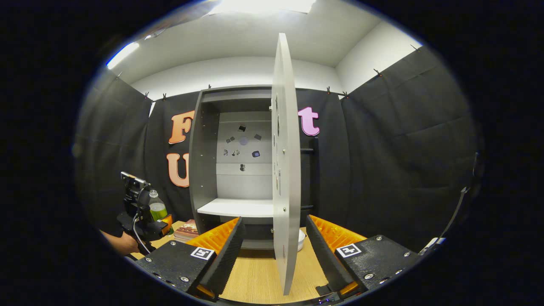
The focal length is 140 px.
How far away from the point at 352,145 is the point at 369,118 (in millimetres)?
323

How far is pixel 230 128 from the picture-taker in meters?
0.846

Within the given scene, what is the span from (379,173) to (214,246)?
3.823ft

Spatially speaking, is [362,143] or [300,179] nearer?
[300,179]

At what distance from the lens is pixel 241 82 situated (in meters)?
1.446

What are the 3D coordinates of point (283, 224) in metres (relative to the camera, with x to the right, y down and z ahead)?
(0.018, 0.129, 0.202)

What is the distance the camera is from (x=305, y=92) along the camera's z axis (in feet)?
3.623

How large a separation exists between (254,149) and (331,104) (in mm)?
887

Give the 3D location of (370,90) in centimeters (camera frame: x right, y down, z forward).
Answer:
(88.1, -66.9, 84.7)

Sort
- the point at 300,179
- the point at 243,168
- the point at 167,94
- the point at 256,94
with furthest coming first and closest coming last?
the point at 167,94, the point at 243,168, the point at 256,94, the point at 300,179

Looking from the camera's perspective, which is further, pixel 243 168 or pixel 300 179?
pixel 243 168

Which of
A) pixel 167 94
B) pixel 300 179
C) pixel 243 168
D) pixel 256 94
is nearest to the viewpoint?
pixel 300 179

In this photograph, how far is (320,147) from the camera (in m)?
1.046

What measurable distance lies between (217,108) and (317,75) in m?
1.725

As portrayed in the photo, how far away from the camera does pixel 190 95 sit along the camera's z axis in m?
1.031

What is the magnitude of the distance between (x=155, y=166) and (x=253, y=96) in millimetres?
1166

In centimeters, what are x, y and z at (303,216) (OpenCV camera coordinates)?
(23.8, 53.3, 95.2)

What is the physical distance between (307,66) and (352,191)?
2.075 meters

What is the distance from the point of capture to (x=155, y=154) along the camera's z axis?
94.2cm

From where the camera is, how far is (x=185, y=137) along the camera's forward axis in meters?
0.990

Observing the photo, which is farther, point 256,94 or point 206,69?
point 206,69

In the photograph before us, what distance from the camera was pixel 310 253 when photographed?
1.644 ft

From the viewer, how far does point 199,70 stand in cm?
133.1
